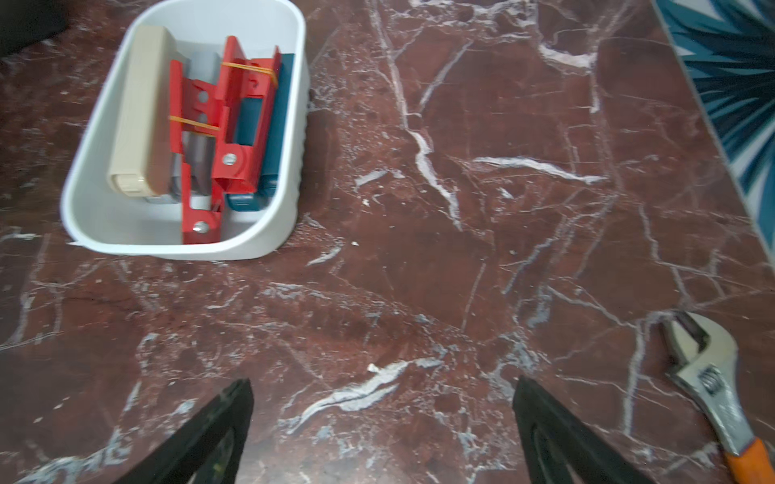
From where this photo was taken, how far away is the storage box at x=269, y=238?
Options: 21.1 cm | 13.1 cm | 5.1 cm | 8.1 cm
21.1 cm
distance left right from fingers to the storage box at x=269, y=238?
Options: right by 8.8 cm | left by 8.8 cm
left by 8.8 cm
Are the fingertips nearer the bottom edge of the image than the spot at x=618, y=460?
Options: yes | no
no
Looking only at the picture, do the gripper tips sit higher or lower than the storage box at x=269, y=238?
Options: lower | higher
lower
